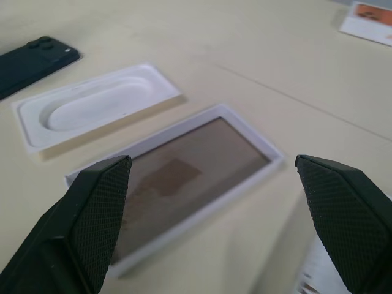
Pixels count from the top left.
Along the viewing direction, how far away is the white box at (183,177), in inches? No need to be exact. approx. 9in
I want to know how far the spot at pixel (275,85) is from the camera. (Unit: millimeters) approx. 308mm
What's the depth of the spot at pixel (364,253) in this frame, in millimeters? approx. 63mm
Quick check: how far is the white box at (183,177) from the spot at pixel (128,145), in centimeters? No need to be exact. approx. 7cm
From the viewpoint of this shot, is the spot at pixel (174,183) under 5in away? no
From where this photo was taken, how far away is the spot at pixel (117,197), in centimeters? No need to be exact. approx. 8cm
